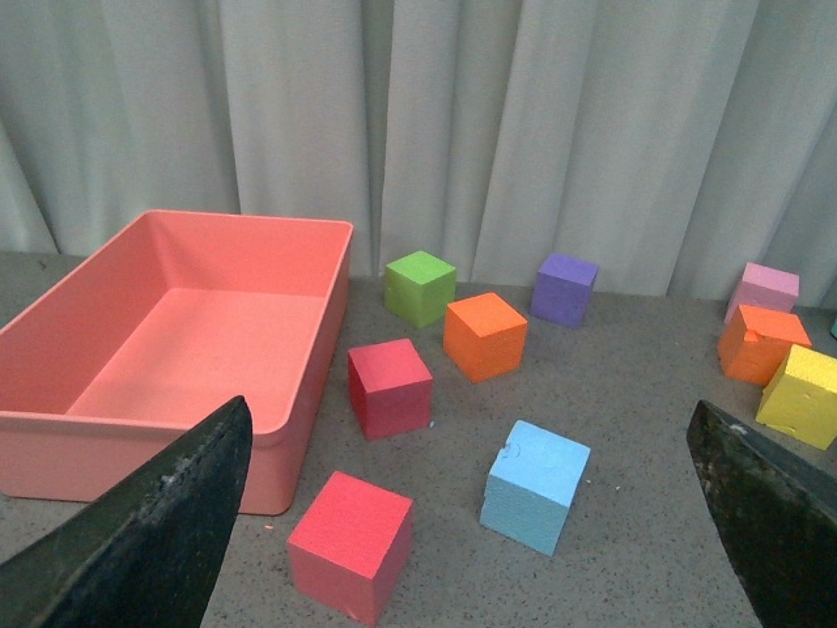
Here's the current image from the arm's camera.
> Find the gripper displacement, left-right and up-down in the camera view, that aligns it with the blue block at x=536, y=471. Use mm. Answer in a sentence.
To face the blue block at x=536, y=471 head-on, the hand should translate 74 millimeters right and 208 millimeters down.
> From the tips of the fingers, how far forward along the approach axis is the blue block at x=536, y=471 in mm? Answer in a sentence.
Along the gripper's pointing direction, the blue block at x=536, y=471 lies ahead of the fingertips by 186 millimeters.
